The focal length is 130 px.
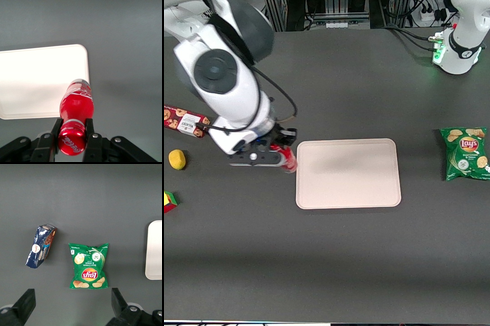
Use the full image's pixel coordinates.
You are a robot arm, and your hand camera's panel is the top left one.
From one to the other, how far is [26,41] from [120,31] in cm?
33.0

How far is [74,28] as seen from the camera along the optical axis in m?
0.443

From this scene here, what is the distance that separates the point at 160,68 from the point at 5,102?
23.69 inches

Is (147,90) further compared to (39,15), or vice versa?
(147,90)

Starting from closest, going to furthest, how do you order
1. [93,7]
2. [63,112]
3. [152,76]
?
[63,112], [93,7], [152,76]

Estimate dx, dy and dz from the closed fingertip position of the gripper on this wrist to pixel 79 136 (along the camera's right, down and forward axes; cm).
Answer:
(0.8, -0.2, -3.6)

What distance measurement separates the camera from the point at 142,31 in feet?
1.432

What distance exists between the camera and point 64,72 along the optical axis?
0.479 m

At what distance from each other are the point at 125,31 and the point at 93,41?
11.1cm

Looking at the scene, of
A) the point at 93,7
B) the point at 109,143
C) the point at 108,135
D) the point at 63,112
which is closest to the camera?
the point at 109,143

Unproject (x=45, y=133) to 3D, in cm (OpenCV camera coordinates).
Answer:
(-3.2, 4.7, 11.5)

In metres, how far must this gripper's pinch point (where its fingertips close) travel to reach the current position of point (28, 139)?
0.060

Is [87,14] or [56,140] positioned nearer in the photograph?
[56,140]

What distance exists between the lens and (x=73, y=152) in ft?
0.392

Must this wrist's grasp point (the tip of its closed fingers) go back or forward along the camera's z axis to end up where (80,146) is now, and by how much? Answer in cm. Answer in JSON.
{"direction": "back", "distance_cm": 3.6}

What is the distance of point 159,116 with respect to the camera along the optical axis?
0.505 meters

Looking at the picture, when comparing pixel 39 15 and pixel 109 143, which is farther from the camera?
pixel 39 15

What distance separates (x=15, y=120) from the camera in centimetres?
53.4

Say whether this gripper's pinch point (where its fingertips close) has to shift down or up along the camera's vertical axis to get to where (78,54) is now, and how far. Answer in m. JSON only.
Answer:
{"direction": "up", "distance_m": 0.148}

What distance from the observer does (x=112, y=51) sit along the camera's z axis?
456 mm

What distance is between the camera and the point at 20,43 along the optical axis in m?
0.462

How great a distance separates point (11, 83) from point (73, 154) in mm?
460

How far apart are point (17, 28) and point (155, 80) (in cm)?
52.8

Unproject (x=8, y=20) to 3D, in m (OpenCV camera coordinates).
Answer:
(-0.251, -0.210, 0.444)

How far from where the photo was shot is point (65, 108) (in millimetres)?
168

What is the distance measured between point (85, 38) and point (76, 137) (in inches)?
15.21

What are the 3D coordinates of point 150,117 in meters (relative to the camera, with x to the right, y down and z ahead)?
(0.273, 0.144, 0.508)
